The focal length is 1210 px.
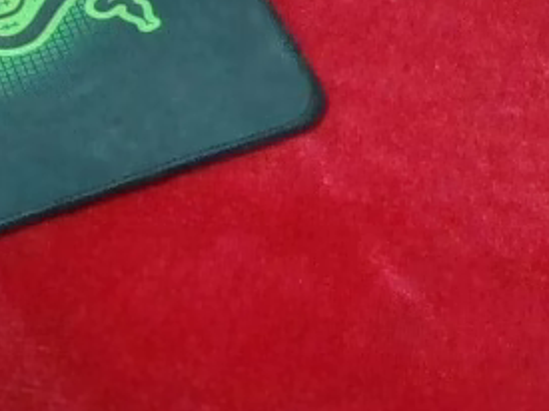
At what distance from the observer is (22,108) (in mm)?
474

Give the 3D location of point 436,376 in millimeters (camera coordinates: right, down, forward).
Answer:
(54, 57, 407)

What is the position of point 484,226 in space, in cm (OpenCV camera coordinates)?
(7.6, 0.8, 44.1)

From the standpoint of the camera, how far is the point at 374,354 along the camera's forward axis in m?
0.41

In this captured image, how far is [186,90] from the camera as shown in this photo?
18.84 inches

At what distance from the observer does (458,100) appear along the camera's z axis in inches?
18.74

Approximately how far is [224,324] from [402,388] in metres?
0.06

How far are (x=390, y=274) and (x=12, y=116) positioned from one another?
15.9 centimetres

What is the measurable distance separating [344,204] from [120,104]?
9.8 centimetres

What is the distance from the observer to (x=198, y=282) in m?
0.43

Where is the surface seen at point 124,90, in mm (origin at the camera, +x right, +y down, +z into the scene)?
(-59, -45, 479)

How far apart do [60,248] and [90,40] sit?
99 mm

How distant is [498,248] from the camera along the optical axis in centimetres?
43.6

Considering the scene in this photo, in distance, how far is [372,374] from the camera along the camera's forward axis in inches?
16.05

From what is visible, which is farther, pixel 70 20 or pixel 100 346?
pixel 70 20

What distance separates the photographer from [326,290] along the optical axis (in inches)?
16.81

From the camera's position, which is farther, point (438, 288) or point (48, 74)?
point (48, 74)

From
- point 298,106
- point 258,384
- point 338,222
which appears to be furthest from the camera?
point 298,106

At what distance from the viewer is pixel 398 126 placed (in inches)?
18.45

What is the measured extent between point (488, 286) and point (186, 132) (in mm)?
129

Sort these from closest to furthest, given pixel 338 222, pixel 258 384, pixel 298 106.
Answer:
pixel 258 384
pixel 338 222
pixel 298 106
